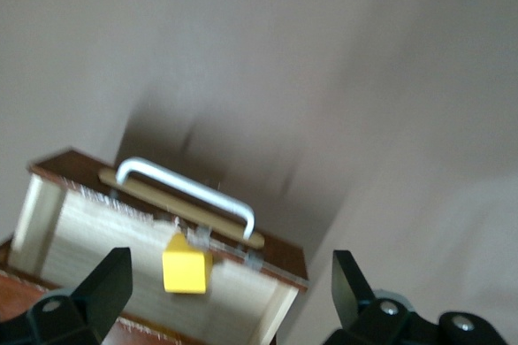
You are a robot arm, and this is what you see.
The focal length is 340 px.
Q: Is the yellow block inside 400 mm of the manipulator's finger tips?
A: Yes
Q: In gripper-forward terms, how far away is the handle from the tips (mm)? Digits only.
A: 233
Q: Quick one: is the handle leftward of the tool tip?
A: Yes
